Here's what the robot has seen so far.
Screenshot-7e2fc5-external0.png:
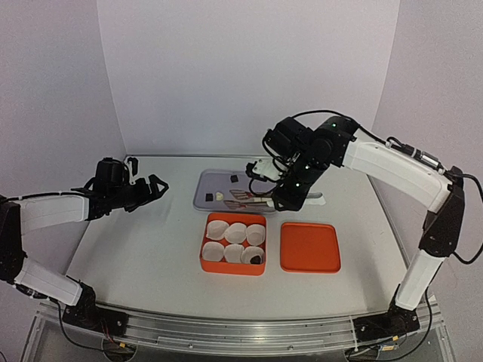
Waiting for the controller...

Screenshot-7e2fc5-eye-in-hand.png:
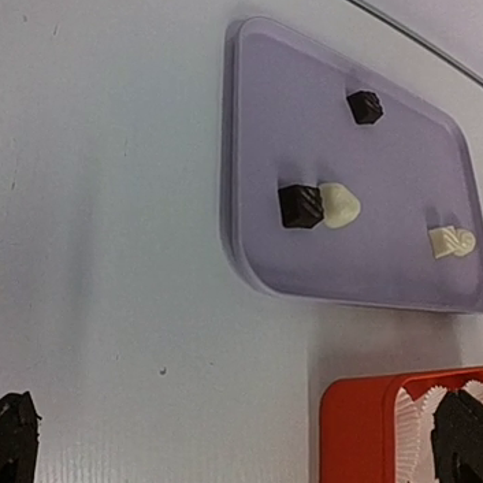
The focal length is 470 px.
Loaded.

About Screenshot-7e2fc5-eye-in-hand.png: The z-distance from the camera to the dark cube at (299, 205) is 0.301 m.
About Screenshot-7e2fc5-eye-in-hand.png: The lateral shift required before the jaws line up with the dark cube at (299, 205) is 0.041 m right.
